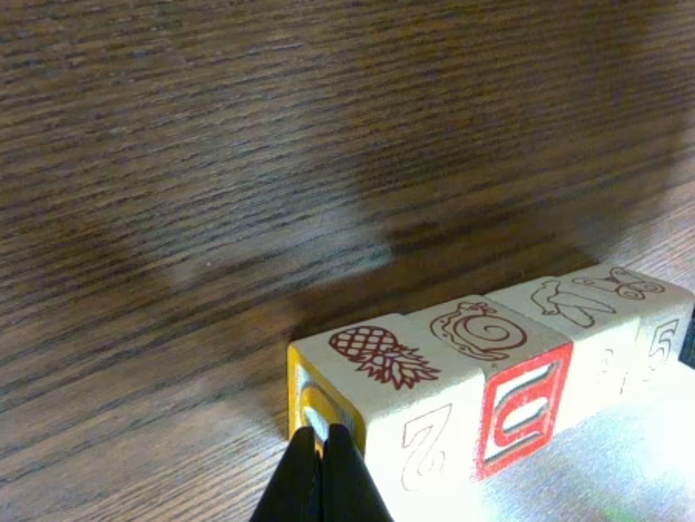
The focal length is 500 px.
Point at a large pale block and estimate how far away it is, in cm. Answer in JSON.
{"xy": [501, 342], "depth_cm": 10.9}
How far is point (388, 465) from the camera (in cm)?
9.1
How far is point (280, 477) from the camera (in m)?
0.072
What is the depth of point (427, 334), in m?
0.112
